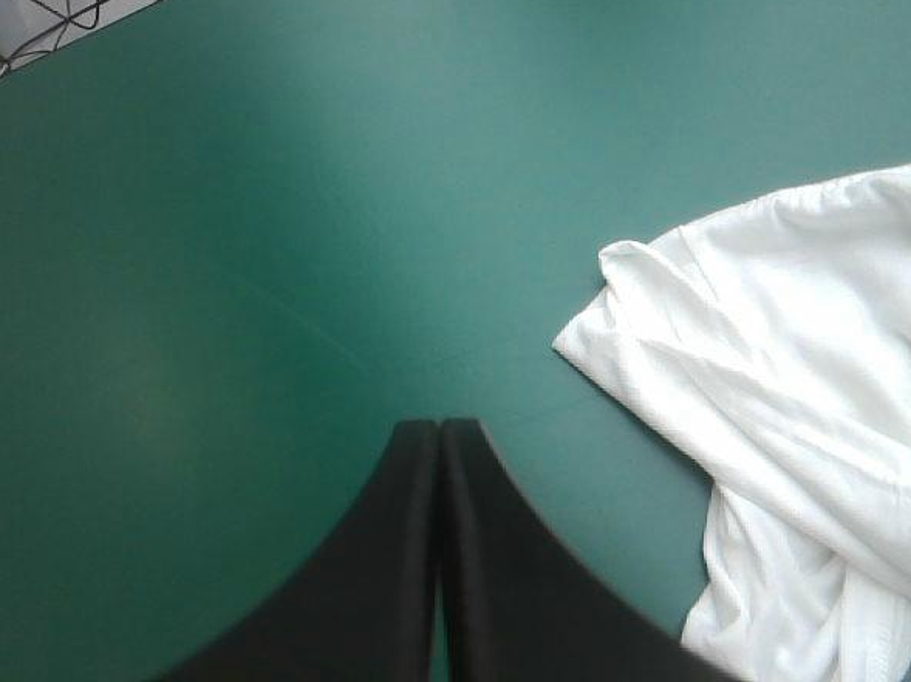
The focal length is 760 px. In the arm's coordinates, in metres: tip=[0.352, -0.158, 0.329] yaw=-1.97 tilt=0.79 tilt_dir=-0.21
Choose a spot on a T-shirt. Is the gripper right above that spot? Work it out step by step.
T-shirt: pixel (815, 356)
Where the gripper would land: (550, 557)
Offset right in the image ≈ 0.127 m
Offset up in the image ≈ 0.081 m
Image right, in the arm's axes = (cos(yaw), sin(yaw)) = (cos(-1.97), sin(-1.97)) = (-0.389, -0.921)
Image up, in the arm's axes = (-sin(yaw), cos(yaw)) = (0.921, -0.389)
Move = offset right × image right + offset up × image up = 0.127 × (-0.389, -0.921) + 0.081 × (0.921, -0.389) = (0.025, -0.148) m
New position = tip + move = (0.352, -0.158) + (0.025, -0.148) = (0.377, -0.306) m
Length of the move = √(0.025² + (-0.148)²) = 0.150 m
Lined up (within 0.02 m)? 0.150 ≥ 0.02, so no
